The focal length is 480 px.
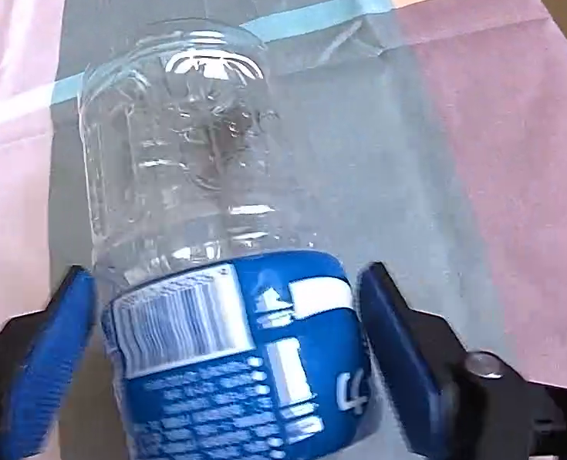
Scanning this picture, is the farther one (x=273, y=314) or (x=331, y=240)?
(x=331, y=240)

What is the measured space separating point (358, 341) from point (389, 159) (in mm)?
76

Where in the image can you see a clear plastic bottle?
[218, 273]

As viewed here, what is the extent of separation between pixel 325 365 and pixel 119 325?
4.6 cm

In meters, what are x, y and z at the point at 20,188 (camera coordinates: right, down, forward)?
(-0.114, -0.015, 0.183)

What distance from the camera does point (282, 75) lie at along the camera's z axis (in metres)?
0.178

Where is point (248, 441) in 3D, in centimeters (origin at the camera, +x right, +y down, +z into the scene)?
(-0.6, 4.3, 9.0)

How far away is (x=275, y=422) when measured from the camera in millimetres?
91

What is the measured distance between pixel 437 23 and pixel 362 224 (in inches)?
3.56

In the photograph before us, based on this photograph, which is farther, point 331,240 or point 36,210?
point 36,210

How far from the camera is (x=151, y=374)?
0.095m

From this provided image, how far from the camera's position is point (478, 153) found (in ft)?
0.513

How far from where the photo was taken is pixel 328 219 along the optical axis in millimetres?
159

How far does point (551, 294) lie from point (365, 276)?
0.248 feet

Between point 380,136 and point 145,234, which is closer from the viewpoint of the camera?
point 145,234

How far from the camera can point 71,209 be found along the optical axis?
0.577 ft

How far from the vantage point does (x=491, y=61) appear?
0.542 ft

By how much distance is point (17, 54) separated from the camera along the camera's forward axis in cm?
20.9
